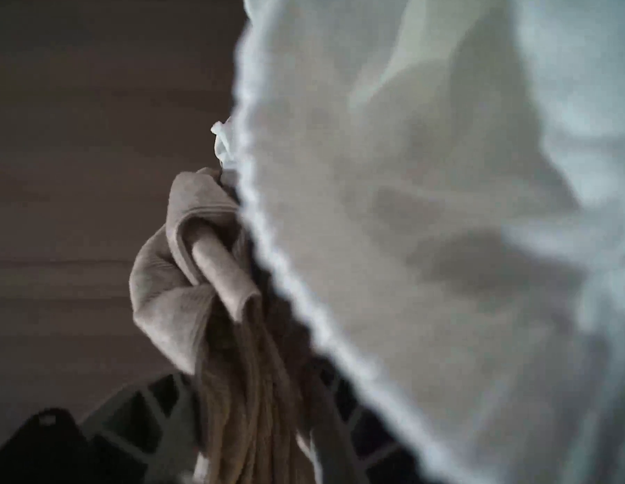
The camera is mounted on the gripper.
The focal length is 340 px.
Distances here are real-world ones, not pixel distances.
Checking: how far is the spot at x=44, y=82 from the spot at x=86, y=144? 16.3 cm
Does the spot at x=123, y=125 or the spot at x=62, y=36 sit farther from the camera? the spot at x=123, y=125
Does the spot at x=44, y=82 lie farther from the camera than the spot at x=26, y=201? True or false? false
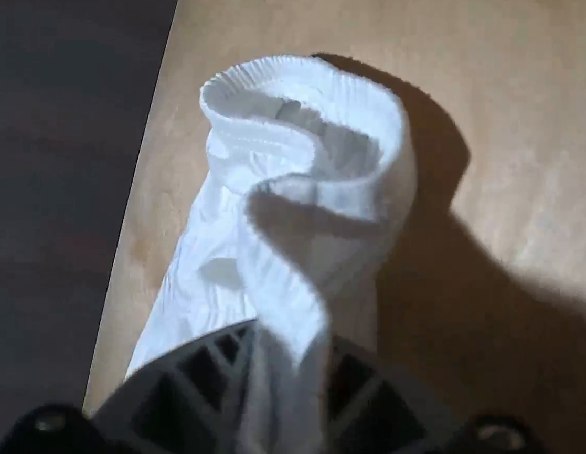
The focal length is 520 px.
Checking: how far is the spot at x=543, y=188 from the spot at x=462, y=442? 4.9 cm
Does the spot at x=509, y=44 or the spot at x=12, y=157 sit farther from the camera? the spot at x=12, y=157
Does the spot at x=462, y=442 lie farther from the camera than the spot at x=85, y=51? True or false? false
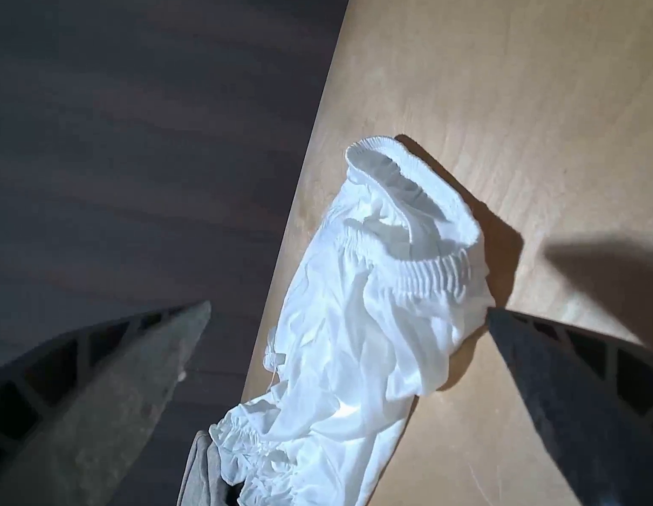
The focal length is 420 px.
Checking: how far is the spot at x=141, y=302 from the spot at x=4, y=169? 47.7 cm
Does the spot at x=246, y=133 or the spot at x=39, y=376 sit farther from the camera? the spot at x=246, y=133
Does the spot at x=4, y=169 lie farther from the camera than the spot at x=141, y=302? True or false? false
